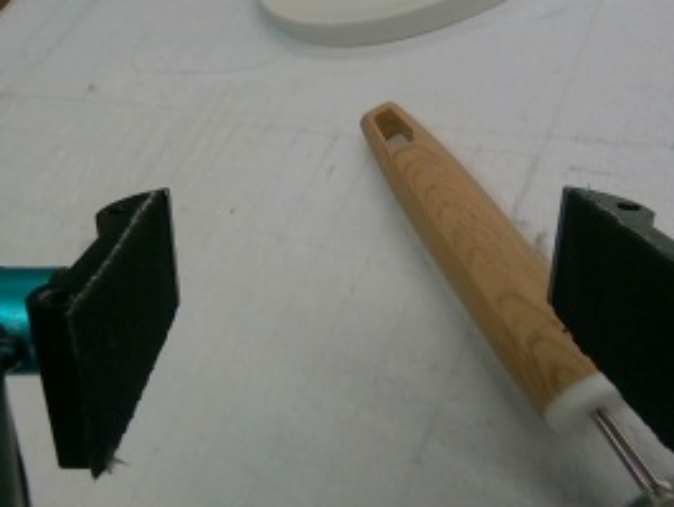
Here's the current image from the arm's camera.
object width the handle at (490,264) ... 0.9 inches
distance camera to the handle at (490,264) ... 5.6 inches
